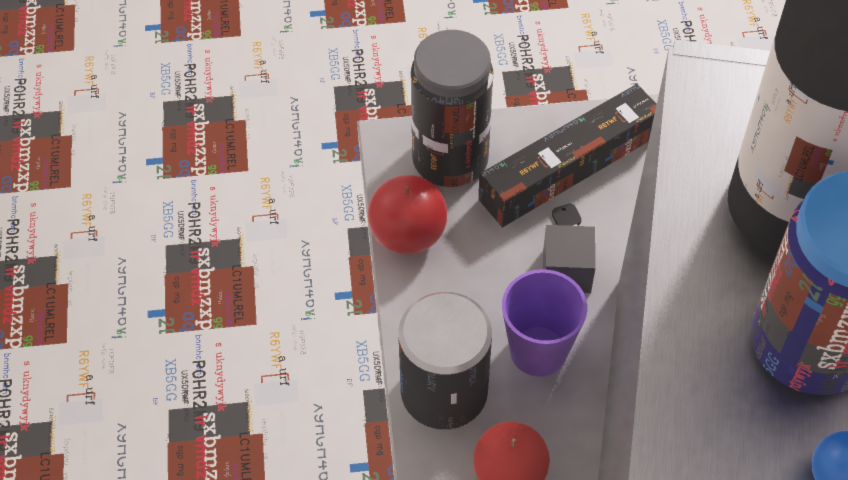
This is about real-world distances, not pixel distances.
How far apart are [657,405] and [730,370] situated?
5.2cm

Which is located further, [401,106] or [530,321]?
[401,106]

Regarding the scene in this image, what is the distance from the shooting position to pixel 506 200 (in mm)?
1295

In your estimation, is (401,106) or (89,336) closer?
(89,336)

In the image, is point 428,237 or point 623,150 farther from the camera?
point 623,150

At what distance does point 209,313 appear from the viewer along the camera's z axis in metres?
2.26

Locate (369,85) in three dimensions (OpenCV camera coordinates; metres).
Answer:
(-0.093, -0.265, 2.502)

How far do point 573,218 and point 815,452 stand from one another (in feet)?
1.72

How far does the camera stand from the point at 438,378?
3.739 feet

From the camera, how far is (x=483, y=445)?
1163 millimetres

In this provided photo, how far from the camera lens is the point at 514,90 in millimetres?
2495

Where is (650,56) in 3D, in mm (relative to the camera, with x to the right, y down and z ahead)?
(393, -319, 2534)

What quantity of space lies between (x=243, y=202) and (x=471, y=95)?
3.867ft

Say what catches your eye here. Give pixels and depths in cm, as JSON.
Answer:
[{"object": "key", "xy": [566, 215], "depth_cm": 133.3}, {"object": "jar", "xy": [451, 107], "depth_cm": 124.7}]

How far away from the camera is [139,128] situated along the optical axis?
245.5 centimetres

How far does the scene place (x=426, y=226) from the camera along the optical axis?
4.168ft

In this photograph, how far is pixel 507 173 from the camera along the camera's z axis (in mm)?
1310

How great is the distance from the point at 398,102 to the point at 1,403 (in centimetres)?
81.5
